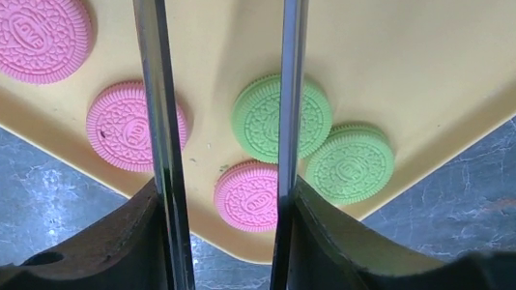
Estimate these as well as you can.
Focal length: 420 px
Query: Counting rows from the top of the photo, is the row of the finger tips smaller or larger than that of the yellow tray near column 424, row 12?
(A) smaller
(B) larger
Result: B
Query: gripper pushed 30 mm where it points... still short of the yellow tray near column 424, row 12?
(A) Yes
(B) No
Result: A
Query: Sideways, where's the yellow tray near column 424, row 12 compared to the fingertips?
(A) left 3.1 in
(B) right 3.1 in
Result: B
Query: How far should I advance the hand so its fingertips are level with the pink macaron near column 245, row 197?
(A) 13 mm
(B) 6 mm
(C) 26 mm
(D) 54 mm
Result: C
